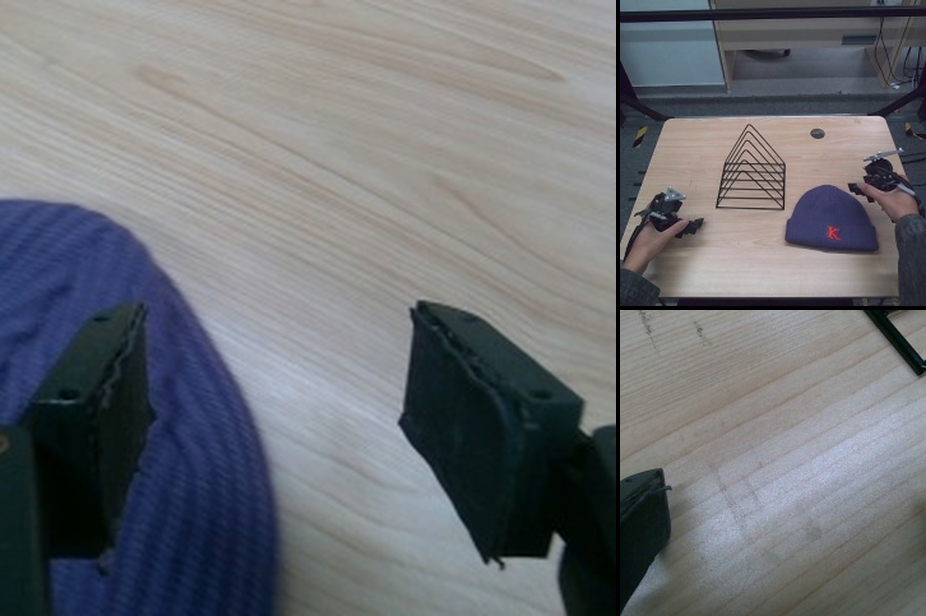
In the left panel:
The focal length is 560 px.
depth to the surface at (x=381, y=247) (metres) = 0.183
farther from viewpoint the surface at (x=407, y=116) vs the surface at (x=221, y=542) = surface at (x=407, y=116)
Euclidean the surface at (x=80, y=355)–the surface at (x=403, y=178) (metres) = 0.139
